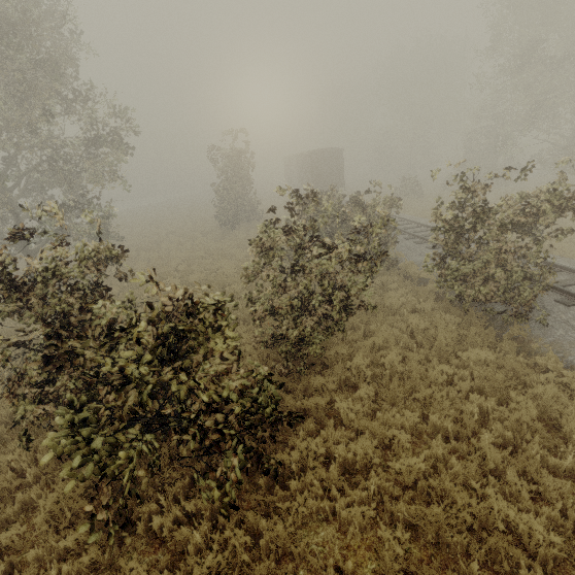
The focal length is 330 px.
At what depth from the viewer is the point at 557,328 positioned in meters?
8.21

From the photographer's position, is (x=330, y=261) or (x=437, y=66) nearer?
(x=330, y=261)

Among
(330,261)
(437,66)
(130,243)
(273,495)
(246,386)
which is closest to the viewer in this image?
(246,386)

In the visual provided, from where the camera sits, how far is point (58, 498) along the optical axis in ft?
18.4

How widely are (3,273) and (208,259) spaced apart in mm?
13800

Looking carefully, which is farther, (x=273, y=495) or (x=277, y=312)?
(x=277, y=312)

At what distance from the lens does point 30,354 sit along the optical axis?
18.5 ft

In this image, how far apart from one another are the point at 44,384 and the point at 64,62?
48.3 feet

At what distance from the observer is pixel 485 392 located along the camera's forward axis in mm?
6912

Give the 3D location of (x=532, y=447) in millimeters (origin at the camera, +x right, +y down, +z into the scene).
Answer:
(4001, 2602, 5593)

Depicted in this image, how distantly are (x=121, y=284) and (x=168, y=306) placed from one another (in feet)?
39.2

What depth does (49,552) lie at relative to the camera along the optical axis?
4982mm

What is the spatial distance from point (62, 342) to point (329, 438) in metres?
4.54

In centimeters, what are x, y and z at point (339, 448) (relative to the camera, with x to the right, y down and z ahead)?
(90, 280, 592)

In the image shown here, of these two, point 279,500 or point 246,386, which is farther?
point 279,500

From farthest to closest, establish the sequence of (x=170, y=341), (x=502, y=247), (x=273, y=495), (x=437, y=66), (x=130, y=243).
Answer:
(x=437, y=66), (x=130, y=243), (x=502, y=247), (x=273, y=495), (x=170, y=341)

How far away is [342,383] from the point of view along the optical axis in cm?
785

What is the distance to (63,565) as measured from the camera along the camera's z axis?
4.50 meters

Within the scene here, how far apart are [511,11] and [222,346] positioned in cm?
3021

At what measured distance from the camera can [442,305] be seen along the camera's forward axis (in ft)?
33.2

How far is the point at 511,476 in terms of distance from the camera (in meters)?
5.03
